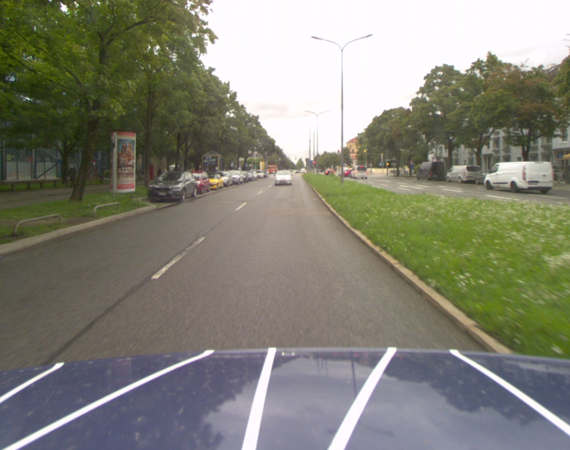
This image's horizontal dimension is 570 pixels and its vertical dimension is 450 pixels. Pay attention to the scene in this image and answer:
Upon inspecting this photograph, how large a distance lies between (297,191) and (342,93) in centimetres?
725

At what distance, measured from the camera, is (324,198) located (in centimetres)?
1720

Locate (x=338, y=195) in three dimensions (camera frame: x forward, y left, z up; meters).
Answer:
(17.66, -2.62, 1.51)

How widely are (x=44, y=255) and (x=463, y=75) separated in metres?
50.8

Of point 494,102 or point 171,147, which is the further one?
point 171,147

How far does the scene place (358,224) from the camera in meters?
9.16

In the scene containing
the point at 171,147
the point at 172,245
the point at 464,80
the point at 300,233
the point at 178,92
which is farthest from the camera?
the point at 171,147

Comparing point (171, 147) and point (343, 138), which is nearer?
point (343, 138)

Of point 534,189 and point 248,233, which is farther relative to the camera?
point 534,189

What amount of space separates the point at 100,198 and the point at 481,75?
154 feet

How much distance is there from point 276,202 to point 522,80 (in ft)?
83.5

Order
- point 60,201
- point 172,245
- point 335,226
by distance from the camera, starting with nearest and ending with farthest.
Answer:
1. point 172,245
2. point 335,226
3. point 60,201

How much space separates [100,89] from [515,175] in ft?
77.8

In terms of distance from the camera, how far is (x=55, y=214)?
1280 centimetres

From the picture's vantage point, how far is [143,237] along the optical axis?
30.4ft

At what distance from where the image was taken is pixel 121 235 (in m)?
9.60

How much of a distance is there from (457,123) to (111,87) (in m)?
38.7

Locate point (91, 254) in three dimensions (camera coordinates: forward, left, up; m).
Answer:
(7.43, 4.06, -0.60)

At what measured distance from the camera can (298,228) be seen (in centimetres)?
999

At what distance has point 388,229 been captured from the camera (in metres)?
8.15

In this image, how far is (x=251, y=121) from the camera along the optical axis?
63.3 metres

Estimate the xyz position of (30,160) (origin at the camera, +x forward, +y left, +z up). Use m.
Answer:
(40.45, 30.36, 7.68)

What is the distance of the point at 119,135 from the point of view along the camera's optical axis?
19.7 m
